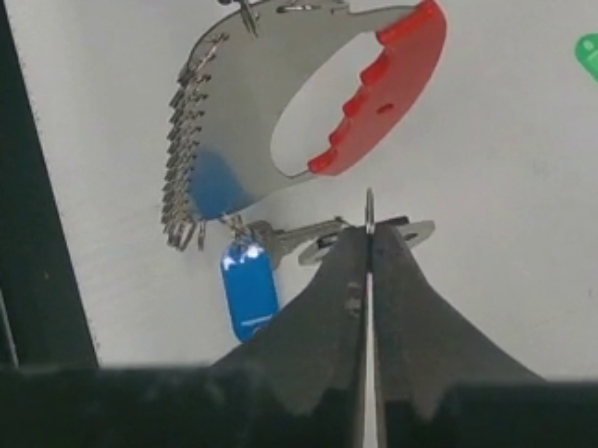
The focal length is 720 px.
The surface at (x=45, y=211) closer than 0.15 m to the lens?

No.

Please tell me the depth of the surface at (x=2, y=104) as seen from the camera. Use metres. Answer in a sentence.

That's 0.366 m.

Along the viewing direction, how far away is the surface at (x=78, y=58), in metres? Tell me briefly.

About 0.371 m from the camera.

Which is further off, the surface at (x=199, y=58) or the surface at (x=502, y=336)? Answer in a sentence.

The surface at (x=502, y=336) is further.

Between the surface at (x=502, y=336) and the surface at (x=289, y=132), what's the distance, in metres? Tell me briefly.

Close to 0.142 m.

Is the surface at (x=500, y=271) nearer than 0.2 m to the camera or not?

No.

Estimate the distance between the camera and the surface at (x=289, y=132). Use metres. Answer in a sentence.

That's 0.360 m.

